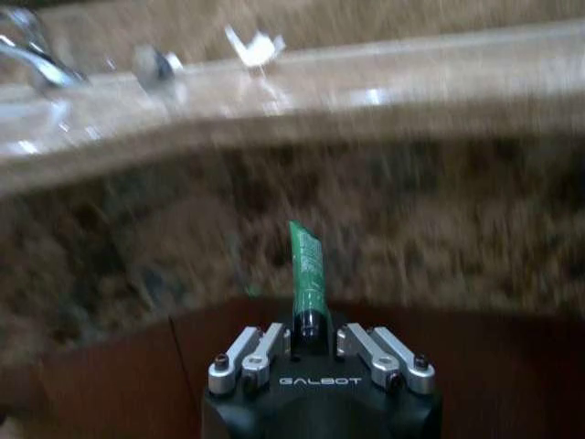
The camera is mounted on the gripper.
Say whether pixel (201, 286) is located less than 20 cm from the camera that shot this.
No

